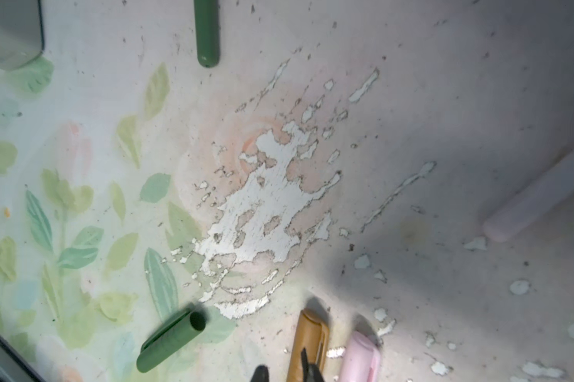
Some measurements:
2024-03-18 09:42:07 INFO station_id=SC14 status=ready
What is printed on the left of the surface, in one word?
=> Leaves
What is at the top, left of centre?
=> A green rounded tube, like a pen cap
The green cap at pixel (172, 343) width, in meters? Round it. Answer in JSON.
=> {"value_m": 0.02}
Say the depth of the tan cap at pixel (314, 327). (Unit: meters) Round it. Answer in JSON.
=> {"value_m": 0.13}
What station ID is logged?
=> The logged station ID is SC14.
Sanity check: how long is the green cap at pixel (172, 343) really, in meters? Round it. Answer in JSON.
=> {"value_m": 0.06}
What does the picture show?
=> Several coloured pen caps or similar small tubes lie on a worn, pale surface with a leaf print and a peeling patch in the middle.
